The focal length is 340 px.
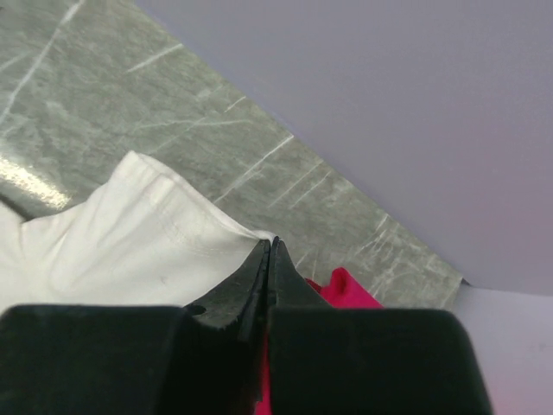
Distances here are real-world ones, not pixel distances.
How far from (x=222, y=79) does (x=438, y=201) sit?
26.5 centimetres

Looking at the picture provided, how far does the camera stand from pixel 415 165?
33.3 centimetres

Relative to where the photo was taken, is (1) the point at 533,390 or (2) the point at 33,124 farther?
(1) the point at 533,390

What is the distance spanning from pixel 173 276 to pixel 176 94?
0.614 ft

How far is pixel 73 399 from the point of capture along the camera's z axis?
0.094 feet

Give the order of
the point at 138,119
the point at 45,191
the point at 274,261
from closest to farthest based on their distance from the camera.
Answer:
the point at 274,261 < the point at 45,191 < the point at 138,119

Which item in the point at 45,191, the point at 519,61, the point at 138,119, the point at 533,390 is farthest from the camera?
the point at 533,390

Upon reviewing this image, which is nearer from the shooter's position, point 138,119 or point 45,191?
point 45,191

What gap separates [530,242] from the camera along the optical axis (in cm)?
34.5

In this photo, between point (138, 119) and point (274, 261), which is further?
point (138, 119)

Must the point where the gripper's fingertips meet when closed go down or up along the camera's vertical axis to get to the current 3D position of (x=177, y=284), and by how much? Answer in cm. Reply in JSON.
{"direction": "down", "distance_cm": 3.9}

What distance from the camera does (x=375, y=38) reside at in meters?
0.23

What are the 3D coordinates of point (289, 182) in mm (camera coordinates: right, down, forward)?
(7, -26, 382)

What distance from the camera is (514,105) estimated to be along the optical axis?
22.3 centimetres

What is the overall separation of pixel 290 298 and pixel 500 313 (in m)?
0.48

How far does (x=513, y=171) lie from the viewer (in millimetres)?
274

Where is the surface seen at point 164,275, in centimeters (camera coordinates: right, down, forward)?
(-8.7, 5.1, 25.0)

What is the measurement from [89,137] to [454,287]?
0.48m

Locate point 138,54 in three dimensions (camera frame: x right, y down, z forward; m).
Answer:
(-0.140, -0.146, 0.326)

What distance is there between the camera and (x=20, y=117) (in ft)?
0.92

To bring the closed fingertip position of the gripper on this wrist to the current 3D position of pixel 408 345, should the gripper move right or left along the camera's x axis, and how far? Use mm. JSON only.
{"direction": "right", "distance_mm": 17}

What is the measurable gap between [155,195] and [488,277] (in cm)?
43.7

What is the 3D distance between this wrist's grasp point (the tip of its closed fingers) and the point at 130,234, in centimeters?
15.7

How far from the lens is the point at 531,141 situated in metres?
0.24

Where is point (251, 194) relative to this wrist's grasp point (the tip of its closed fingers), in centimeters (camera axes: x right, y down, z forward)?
(-2.9, -3.0, 21.3)

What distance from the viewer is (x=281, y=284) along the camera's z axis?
0.307 ft

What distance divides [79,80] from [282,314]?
1.140ft
